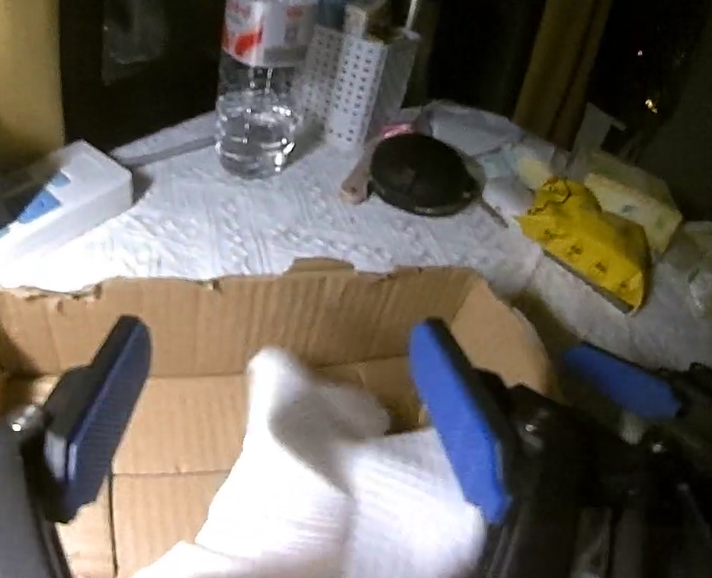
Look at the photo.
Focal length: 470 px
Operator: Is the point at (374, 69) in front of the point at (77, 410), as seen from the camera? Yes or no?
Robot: no
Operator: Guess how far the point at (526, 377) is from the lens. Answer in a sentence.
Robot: The z-distance from the camera to the point at (526, 377) is 0.224 metres.
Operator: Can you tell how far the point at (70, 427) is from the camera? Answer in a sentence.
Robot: The point at (70, 427) sits 0.067 metres from the camera.
